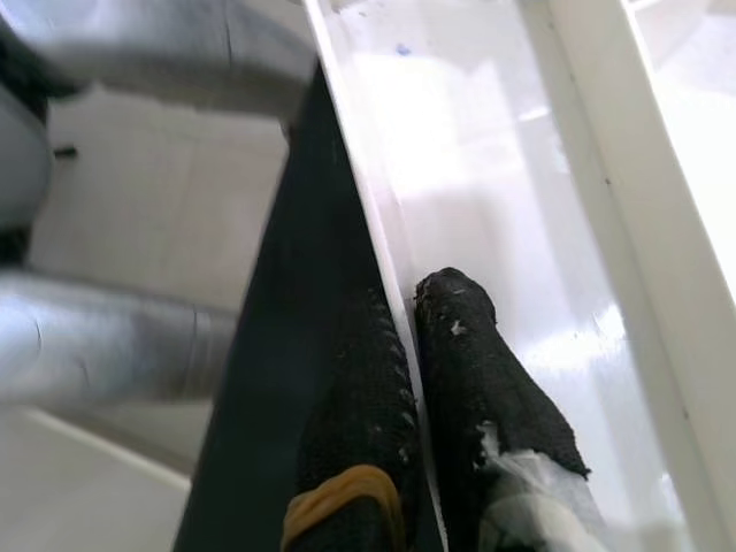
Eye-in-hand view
1. What's the z-distance of point (x=317, y=478) from the camera? No need to be exact.
Approx. 57 mm.
2. What's the z-distance of point (x=613, y=69) from the camera? No need to be exact.
Approx. 143 mm.
3. What's the z-distance of point (x=659, y=104) from the camera? No need to be exact.
Approx. 127 mm.
4. What's the z-distance of point (x=414, y=301) from the camera? No need to be exact.
Approx. 92 mm.
5. What's the z-distance of point (x=543, y=83) from the camera? No need to be exact.
Approx. 162 mm.
6. What's the z-distance of point (x=358, y=332) from the camera? No need to be exact.
Approx. 74 mm.
7. Compute the depth of point (x=200, y=52) in camera coordinates. No need to be exact.
Approx. 326 mm.
8. Give me the direct distance from point (x=659, y=104) to point (x=317, y=478). No need to be exact.
Approx. 133 mm.
